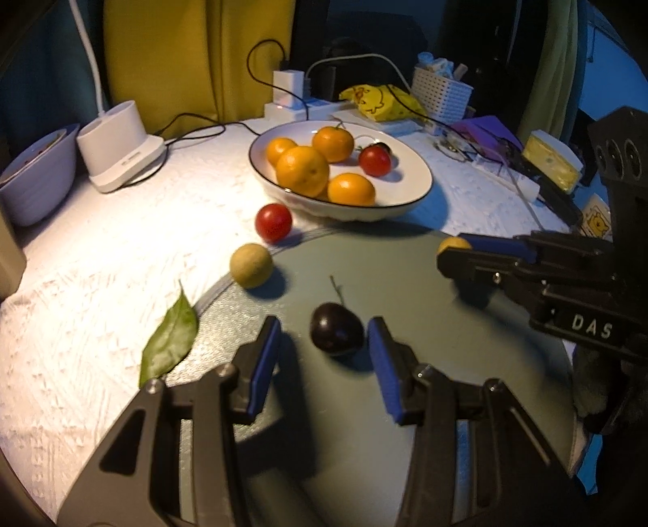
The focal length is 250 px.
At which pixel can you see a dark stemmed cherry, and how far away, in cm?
(336, 333), 10.8 cm

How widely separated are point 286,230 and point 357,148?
0.549ft

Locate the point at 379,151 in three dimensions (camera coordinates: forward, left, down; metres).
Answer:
(0.222, -0.056, -0.108)

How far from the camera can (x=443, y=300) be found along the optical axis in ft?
0.513

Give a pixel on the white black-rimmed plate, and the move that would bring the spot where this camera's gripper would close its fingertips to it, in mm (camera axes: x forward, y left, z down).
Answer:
(421,178), offset (91, -99, -117)

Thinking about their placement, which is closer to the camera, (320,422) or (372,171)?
(320,422)

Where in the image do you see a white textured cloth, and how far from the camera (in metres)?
[122,259], 0.145 metres

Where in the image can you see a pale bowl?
(37, 178)

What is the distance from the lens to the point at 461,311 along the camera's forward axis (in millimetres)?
152

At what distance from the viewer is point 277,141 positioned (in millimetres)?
208

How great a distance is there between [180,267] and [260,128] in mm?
256

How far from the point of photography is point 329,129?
0.226 meters

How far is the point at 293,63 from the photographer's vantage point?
0.343 meters

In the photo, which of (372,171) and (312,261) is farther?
(372,171)

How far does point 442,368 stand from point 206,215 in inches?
8.01

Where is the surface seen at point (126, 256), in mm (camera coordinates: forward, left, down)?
(147, 150, -4)

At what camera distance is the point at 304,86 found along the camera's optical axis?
1.079ft

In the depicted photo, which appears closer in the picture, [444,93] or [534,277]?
[534,277]

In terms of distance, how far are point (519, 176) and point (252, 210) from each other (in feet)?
1.264

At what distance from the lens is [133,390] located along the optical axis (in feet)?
0.304

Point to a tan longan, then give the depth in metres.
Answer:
(250,265), 0.132 metres

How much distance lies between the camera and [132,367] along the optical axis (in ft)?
0.331

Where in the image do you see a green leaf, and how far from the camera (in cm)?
[170,341], 11.5 cm
